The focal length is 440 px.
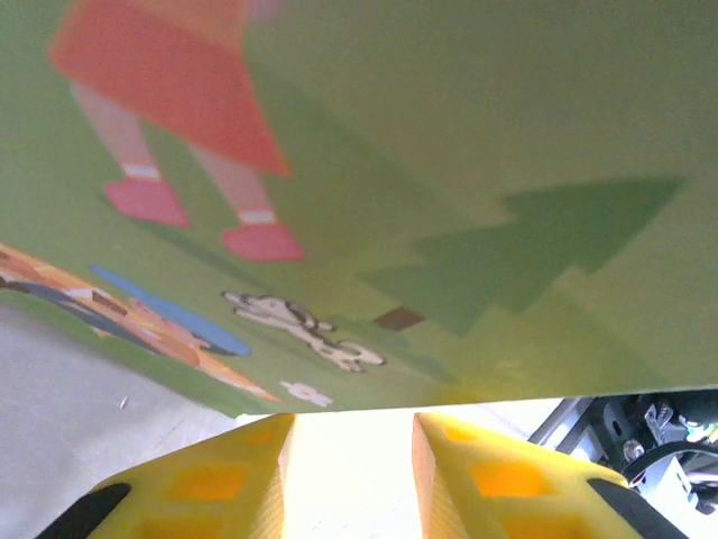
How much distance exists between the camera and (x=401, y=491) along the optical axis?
204mm

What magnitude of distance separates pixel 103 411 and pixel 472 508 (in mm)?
143

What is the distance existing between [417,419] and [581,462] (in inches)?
1.16

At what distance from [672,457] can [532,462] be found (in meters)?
0.337

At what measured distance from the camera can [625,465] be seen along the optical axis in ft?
0.952

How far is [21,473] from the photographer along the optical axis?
0.455 ft

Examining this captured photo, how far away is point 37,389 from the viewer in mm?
146

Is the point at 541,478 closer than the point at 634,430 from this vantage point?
Yes

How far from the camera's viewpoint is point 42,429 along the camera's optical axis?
14.4cm

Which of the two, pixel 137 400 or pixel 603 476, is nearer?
pixel 603 476

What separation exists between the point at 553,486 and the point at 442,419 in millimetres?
26

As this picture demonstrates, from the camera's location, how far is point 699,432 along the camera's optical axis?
308 mm

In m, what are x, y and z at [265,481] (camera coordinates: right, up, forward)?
(-0.013, -0.031, 0.064)

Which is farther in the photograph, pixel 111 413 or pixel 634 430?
pixel 634 430

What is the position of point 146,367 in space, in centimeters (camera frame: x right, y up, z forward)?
(-7.1, -3.3, 15.0)

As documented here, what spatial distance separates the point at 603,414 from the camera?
28.7 centimetres

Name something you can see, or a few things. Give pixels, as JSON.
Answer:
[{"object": "bag", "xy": [438, 202]}]

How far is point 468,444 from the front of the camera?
0.075 meters
